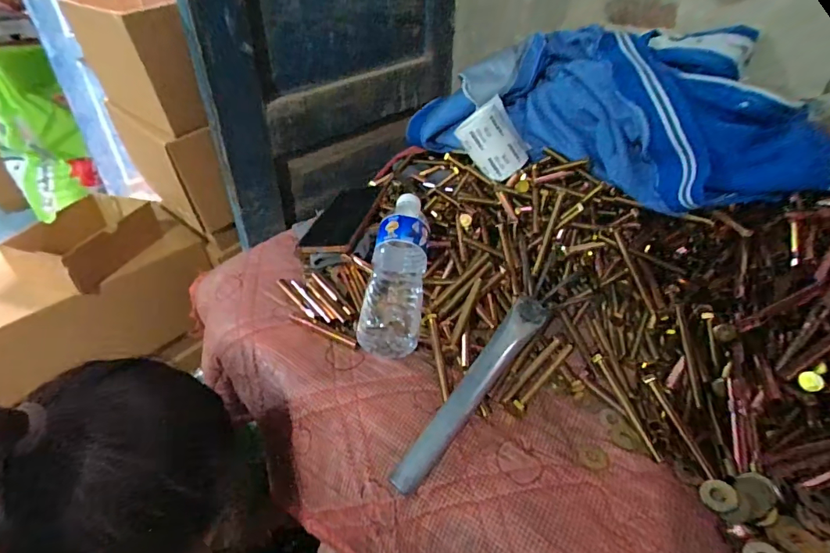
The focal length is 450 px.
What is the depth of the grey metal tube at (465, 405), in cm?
41.4
